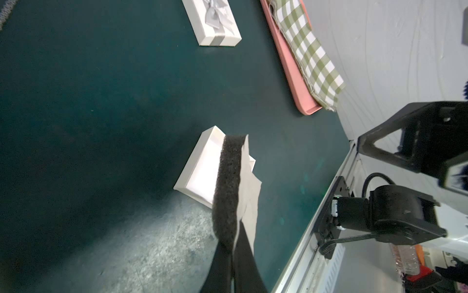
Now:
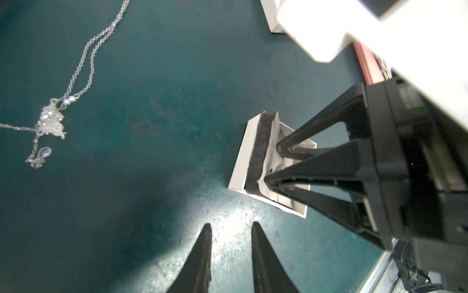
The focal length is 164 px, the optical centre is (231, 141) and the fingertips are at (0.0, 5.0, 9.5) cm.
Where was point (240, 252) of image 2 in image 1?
[173, 264]
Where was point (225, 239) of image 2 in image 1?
[156, 256]
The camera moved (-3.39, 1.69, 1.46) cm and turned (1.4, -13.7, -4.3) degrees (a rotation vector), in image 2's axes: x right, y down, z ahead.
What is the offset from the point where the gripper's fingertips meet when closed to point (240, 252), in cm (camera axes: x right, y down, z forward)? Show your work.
Same point in image 1: (173, 264)
Lens distortion: small
With the camera's turn undone = (173, 264) rotated by (-1.4, 13.7, 4.3) degrees = (205, 260)
Disparity in x = 205 - 240 = -35 px
Pixels from centre = 205 - 231 = -26 px
Depth = (focal length * move right - pixels from centre * move ahead) / disparity = (164 * (-3.39) - (-26) * 1.46) / (-35) = (-555.96 - (-37.96)) / (-35) = -518 / (-35) = 14.8 cm
Right of the camera ≈ 0.7 cm
Down from the camera ≈ 9.4 cm
Offset = (right, down, depth) - fingertips = (0.7, 9.4, 14.8) - (0.0, 5.0, 9.5) = (0.7, 4.4, 5.3) cm
Would the fingertips close on that exact spot? no
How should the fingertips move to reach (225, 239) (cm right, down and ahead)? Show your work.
Same point in image 1: (156, 256)
Lens distortion: small
With the camera's turn undone = (156, 256) rotated by (-1.4, 13.7, 4.3) degrees = (191, 248)
Disparity in x = 191 - 225 = -34 px
Pixels from centre = 191 - 231 = -40 px
Depth = (focal length * move right - pixels from centre * move ahead) / disparity = (164 * (-3.39) - (-40) * 1.46) / (-34) = (-555.96 - (-58.4)) / (-34) = -497.56 / (-34) = 14.6 cm
Right of the camera ≈ -0.6 cm
Down from the camera ≈ 8.2 cm
Offset = (right, down, depth) - fingertips = (-0.6, 8.2, 14.6) - (0.0, 5.0, 9.5) = (-0.6, 3.2, 5.1) cm
Would the fingertips close on that exact spot? no
